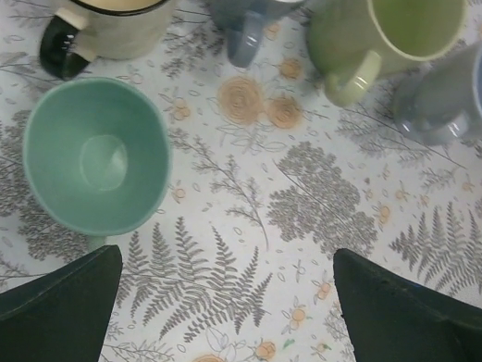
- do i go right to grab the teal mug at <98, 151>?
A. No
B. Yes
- A.
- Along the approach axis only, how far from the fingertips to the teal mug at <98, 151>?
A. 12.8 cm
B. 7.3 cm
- A.
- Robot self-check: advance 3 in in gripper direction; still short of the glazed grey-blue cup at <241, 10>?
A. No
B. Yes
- B.
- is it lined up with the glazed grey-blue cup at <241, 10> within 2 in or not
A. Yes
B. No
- A.
